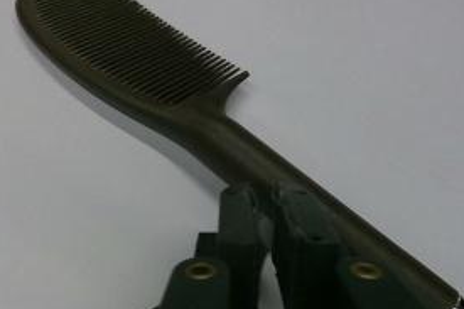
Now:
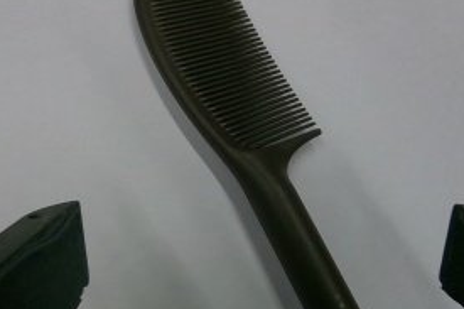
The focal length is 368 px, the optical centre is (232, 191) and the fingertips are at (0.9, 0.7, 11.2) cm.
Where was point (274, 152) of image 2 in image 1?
[203, 98]
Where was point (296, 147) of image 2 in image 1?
[227, 92]
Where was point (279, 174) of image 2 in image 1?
[214, 114]
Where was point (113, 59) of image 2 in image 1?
[10, 73]
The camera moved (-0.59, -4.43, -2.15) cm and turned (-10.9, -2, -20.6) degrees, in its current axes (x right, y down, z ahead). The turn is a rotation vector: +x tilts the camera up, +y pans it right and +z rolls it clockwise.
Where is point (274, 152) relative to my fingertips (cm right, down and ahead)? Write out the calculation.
Match in image 1: (203, 98)
Lens distortion: small
Corrected for the turn = (203, 98) rotated by (10.9, 2, 20.6) degrees = (264, 18)
Shift in y = 18 - 152 = -134 px
Pixels from centre = 18 - 191 = -173 px
Depth = (focal length · move down - pixels from centre · move ahead) / shift = (368 · (-4.43) - (-173) · (-2.15)) / (-134) = (-1630.24 - 371.95) / (-134) = -2002.19 / (-134) = 14.9 cm
Right of the camera = (x - centre x) · depth / focal length = (274 - 232) · 14.9 / 368 = 1.7 cm
Down from the camera = (y - centre y) · depth / focal length = (152 - 191) · 14.9 / 368 = -1.6 cm
Offset = (right, down, depth) - fingertips = (1.7, -1.6, 14.9) - (0.9, 0.7, 11.2) = (0.8, -2.3, 3.7) cm
If I closed now, would that point be between the fingertips? no
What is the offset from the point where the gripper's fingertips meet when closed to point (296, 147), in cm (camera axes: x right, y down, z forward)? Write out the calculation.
Match in image 1: (227, 92)
Lens distortion: small
Corrected for the turn = (227, 92) rotated by (10.9, 2, 20.6) degrees = (291, 21)
Shift in y = 21 - 147 = -126 px
Pixels from centre = 21 - 191 = -170 px
Depth = (focal length · move down - pixels from centre · move ahead) / shift = (368 · (-4.43) - (-170) · (-2.15)) / (-126) = (-1630.24 - 365.5) / (-126) = -1995.74 / (-126) = 15.8 cm
Right of the camera = (x - centre x) · depth / focal length = (296 - 232) · 15.8 / 368 = 2.7 cm
Down from the camera = (y - centre y) · depth / focal length = (147 - 191) · 15.8 / 368 = -1.9 cm
Offset = (right, down, depth) - fingertips = (2.7, -1.9, 15.8) - (0.9, 0.7, 11.2) = (1.8, -2.6, 4.6) cm
If I closed now, would that point be between the fingertips? no
